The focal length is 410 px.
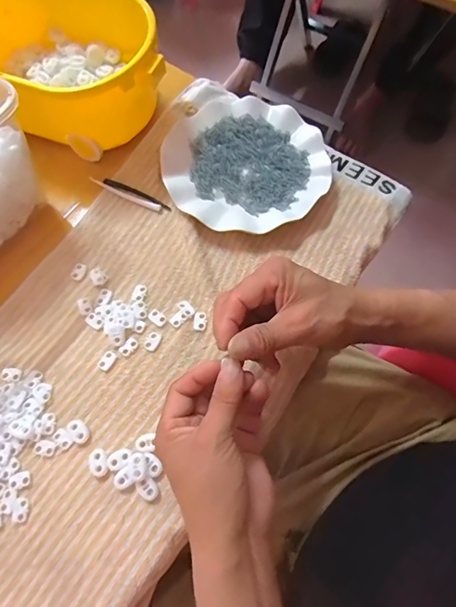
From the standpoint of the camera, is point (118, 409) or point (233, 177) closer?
point (118, 409)

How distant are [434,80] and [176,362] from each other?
4.996 feet

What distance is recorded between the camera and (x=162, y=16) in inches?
54.37

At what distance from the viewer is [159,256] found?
1.449 feet

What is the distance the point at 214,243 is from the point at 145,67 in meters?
0.191

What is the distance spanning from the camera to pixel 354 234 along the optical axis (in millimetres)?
436

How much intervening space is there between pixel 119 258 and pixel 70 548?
0.267 meters

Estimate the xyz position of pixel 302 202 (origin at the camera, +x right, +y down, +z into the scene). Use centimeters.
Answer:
(8.0, -10.8, 43.8)

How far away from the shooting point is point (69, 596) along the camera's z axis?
0.319 m

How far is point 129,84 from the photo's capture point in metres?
0.416

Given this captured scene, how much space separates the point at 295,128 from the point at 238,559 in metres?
0.435

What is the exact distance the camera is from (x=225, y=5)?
1.347 meters

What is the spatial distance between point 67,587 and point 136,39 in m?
0.567

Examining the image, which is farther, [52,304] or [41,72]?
[41,72]

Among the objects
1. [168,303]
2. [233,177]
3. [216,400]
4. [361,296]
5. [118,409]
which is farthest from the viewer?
[233,177]

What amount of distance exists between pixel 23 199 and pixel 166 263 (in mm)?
154

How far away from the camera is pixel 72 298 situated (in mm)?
421

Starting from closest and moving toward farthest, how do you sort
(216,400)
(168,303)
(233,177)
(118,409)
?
(216,400) < (118,409) < (168,303) < (233,177)

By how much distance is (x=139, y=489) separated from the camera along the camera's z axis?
34.6 centimetres

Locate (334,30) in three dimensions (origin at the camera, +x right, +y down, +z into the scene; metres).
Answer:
(0.320, -0.824, 1.235)

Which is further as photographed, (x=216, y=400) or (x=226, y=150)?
(x=226, y=150)

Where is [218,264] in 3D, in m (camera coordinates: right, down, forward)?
(-0.010, -0.041, 0.436)

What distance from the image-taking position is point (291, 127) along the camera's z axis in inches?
18.97
